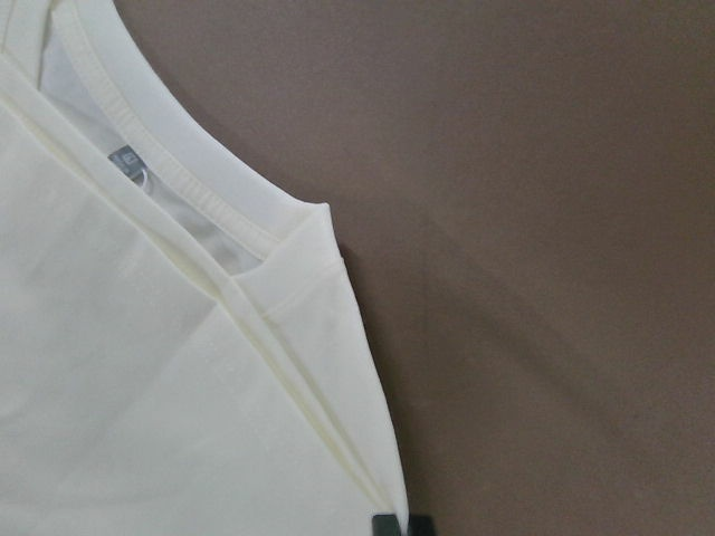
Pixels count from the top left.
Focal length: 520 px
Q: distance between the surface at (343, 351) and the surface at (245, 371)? 4.4 cm
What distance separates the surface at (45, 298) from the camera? 22.3 cm
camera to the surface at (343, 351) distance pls 19.3 cm
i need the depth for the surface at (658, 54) 20.3 cm
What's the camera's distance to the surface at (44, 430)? 22.1 cm
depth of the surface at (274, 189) 21.5 cm
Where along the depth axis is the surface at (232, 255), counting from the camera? 21.6 cm
